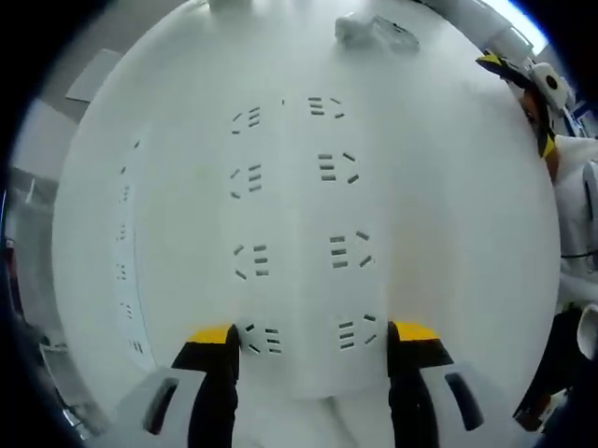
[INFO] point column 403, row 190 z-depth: 12 cm
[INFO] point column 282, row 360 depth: 9 cm
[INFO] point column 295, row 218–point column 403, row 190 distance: 8 cm
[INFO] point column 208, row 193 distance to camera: 13 cm
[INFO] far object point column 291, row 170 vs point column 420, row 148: point column 420, row 148
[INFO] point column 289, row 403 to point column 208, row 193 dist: 17 cm
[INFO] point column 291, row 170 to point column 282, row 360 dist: 10 cm
